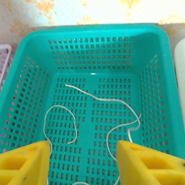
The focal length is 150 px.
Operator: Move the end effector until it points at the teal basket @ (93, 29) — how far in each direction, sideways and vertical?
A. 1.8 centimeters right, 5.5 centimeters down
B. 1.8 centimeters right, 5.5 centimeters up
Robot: B
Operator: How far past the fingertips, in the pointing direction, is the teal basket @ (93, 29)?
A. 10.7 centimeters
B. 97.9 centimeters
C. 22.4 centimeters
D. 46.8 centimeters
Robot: C
